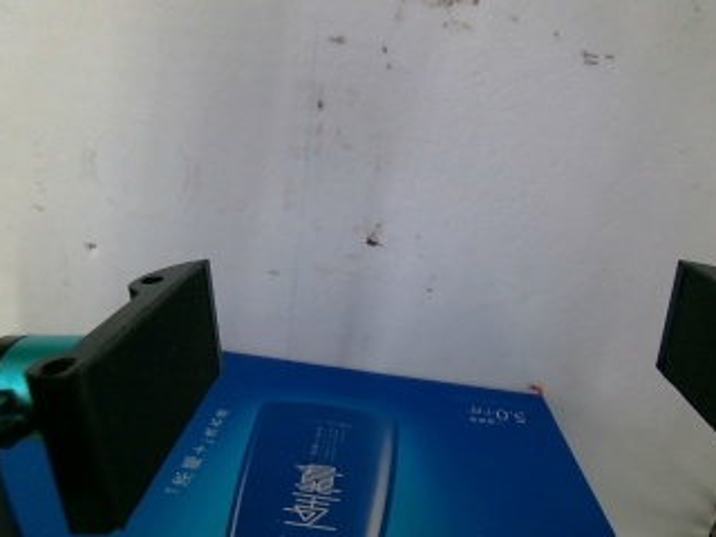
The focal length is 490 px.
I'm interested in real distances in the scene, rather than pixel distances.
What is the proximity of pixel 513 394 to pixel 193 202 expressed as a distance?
21.3 centimetres

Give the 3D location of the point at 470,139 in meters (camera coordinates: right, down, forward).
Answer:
(0.059, -0.067, 0.249)

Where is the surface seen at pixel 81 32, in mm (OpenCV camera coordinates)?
(-134, -115, 247)

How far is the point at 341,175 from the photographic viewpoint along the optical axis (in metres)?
0.259

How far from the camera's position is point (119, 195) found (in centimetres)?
27.0

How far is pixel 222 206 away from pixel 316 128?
66mm

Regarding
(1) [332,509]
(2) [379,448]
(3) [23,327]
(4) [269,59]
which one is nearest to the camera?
(1) [332,509]

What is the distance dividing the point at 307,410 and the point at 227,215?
112 millimetres

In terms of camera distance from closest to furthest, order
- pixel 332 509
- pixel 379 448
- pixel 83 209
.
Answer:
1. pixel 332 509
2. pixel 379 448
3. pixel 83 209

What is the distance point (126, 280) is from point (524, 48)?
0.810 ft

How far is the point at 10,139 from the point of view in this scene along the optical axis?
0.265 meters

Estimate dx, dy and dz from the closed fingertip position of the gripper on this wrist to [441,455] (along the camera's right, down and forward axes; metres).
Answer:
(0.021, 0.080, 0.114)

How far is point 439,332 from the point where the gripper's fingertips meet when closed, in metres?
0.174

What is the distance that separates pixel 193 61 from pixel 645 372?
0.306m

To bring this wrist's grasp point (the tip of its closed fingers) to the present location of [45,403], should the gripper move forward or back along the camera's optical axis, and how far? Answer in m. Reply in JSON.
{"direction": "back", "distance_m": 0.048}

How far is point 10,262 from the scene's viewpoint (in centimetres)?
28.6

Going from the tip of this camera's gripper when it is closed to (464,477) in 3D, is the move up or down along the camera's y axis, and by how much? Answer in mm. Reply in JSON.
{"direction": "down", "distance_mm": 86}

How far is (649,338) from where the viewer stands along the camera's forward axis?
27.4cm

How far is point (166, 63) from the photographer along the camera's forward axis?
0.249 meters

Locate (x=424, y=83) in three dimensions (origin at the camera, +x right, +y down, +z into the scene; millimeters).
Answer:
(34, -93, 242)

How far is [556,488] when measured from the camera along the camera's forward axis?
0.212 meters

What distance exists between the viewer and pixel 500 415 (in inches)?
10.29

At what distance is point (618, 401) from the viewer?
0.942 ft

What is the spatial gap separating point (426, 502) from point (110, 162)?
0.229 m

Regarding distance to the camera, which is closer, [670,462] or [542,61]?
[542,61]

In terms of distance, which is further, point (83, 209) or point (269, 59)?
point (83, 209)

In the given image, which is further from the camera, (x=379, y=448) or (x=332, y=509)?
(x=379, y=448)
